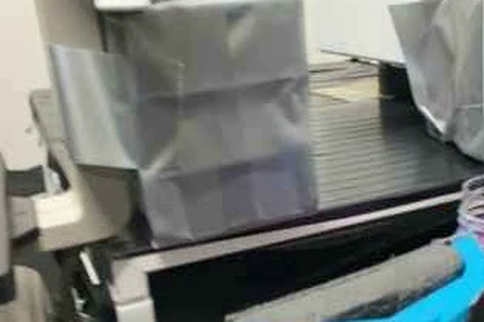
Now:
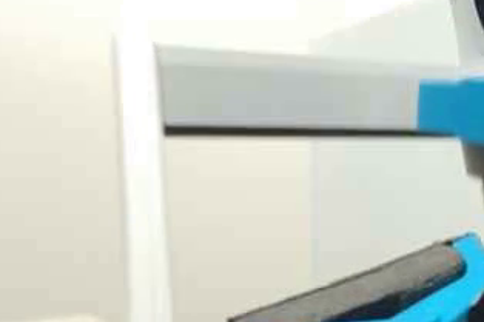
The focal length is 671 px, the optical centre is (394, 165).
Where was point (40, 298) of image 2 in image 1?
out of view
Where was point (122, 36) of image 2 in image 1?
out of view
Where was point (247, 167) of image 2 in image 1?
out of view
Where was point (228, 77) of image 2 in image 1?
out of view
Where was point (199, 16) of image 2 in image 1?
out of view
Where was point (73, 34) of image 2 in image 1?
out of view
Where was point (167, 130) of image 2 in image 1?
out of view
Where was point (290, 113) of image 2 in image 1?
out of view
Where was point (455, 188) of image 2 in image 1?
out of view
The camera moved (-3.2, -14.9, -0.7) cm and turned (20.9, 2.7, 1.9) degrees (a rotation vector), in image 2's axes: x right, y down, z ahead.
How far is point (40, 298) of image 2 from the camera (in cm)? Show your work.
Same point in image 1: out of view, so can't triangulate
Depth ≈ 87.3 cm
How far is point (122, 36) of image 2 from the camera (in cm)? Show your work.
Same point in image 1: out of view, so can't triangulate
Depth ≈ 36.7 cm
